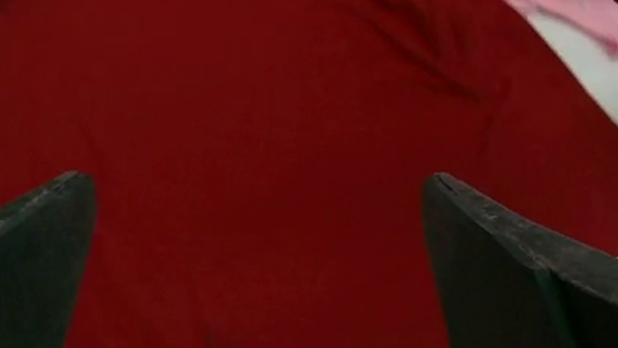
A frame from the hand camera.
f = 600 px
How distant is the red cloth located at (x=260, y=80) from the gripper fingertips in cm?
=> 31.6 cm
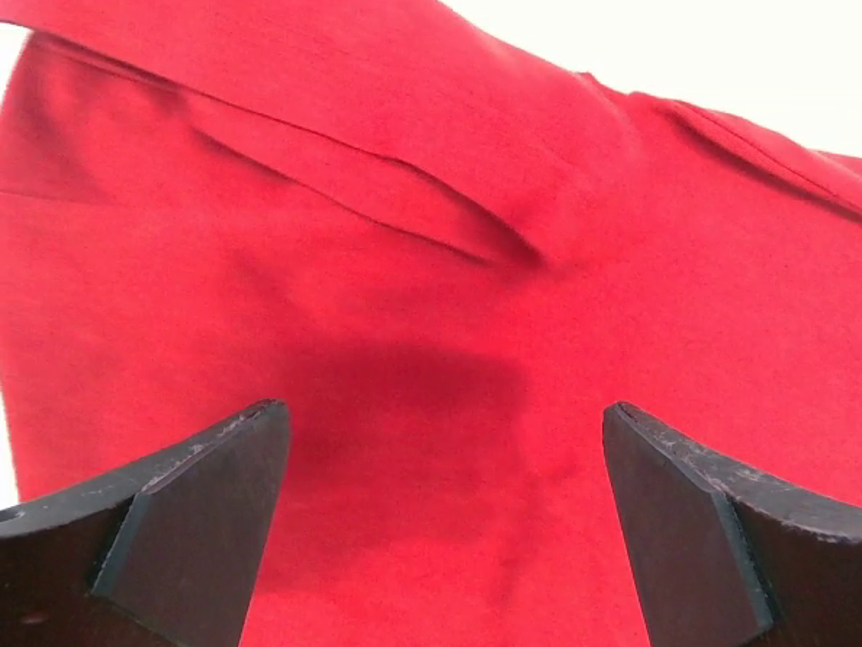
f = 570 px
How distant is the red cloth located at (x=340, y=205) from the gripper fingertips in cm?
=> 6.8 cm
